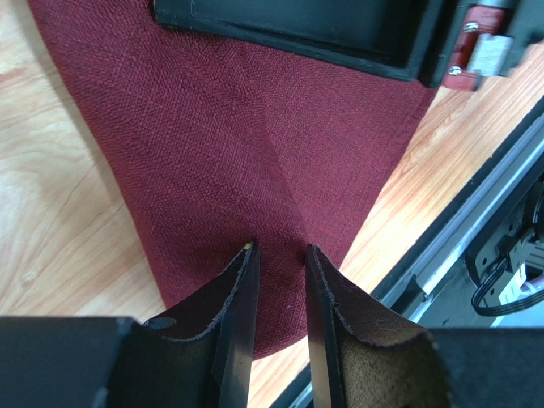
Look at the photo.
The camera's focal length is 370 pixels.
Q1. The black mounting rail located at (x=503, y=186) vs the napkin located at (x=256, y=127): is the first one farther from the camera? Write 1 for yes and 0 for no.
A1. 1

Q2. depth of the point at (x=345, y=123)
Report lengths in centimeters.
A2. Close to 17.9 cm.

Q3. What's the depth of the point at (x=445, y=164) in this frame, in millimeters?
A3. Maybe 245 mm.

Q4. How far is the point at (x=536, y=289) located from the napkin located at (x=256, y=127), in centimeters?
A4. That's roughly 37.5 cm.

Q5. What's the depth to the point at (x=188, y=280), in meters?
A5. About 0.155 m.

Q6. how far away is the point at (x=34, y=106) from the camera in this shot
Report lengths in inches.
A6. Around 4.8 in.

